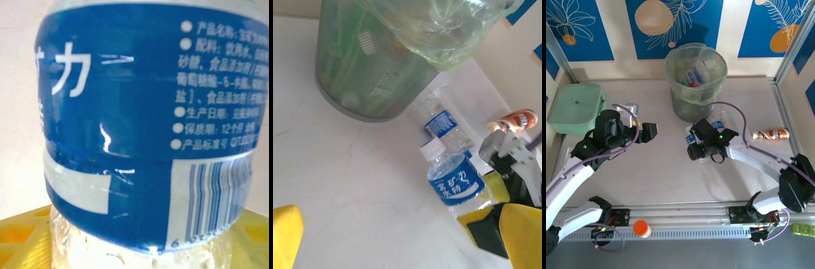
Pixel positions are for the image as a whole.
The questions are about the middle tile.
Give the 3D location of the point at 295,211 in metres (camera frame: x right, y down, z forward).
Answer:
(-0.046, 0.032, 0.087)

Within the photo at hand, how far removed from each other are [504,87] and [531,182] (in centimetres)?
63.6

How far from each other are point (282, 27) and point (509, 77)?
2.291ft

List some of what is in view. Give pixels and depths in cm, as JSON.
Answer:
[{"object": "blue-labelled bottle", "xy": [456, 182], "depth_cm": 28.0}]

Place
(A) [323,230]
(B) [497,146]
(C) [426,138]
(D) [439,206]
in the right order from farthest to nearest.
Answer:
(C) [426,138] > (D) [439,206] > (A) [323,230] > (B) [497,146]

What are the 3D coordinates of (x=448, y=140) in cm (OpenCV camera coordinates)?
(8.5, 1.3, 46.2)

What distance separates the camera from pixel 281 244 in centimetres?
7.8

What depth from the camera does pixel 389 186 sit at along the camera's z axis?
38.7cm

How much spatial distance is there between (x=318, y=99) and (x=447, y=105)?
27.3cm

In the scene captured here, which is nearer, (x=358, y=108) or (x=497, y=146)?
(x=497, y=146)

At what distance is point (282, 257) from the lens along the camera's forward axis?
78 millimetres

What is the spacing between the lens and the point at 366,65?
306 millimetres

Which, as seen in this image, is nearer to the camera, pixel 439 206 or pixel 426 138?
pixel 439 206

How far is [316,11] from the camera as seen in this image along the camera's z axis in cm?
52.5

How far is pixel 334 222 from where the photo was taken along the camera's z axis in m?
0.32

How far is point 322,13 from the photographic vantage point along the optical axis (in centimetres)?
31.0

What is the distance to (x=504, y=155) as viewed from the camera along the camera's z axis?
0.776 feet

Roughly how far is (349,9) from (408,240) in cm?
34.3
